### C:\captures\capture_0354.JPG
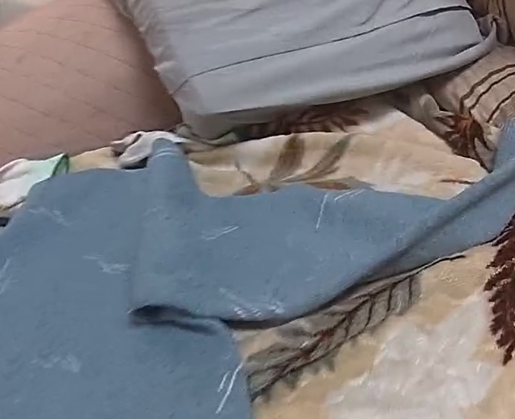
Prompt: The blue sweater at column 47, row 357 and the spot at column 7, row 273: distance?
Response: I get 0.138 metres.

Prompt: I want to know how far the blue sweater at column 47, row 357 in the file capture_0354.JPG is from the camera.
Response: Approximately 0.324 metres.

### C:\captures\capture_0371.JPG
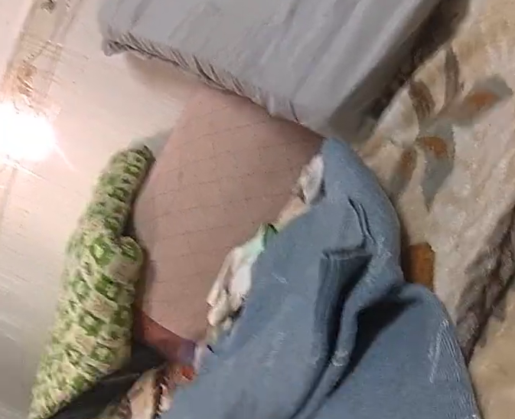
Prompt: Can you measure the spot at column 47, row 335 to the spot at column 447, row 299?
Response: roughly 1.244 metres

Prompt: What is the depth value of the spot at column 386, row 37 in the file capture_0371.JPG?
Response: 0.426 metres.

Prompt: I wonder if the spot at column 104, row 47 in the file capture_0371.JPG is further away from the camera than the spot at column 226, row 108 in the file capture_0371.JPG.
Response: Yes

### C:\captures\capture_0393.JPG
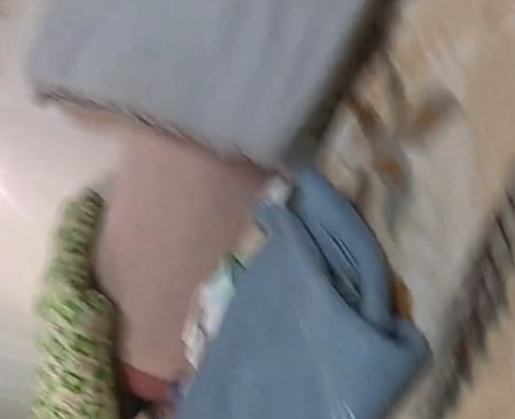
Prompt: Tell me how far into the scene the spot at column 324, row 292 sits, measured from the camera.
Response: 0.353 metres, roughly.

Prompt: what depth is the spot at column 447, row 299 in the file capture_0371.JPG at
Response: Close to 0.265 metres.

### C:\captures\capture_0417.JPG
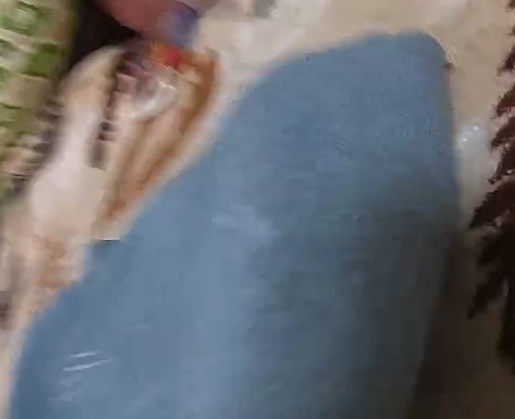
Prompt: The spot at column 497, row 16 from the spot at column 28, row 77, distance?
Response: My estimate is 0.419 metres.

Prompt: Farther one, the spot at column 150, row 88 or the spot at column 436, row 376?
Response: I think the spot at column 150, row 88.

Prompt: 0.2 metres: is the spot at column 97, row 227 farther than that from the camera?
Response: Yes

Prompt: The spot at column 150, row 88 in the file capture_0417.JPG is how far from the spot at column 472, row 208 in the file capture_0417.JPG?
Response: It's about 0.315 metres.

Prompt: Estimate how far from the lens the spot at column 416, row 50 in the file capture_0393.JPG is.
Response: Around 0.400 metres.

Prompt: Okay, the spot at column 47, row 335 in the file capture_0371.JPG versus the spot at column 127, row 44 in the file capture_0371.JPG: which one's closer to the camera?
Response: The spot at column 127, row 44 in the file capture_0371.JPG is closer.

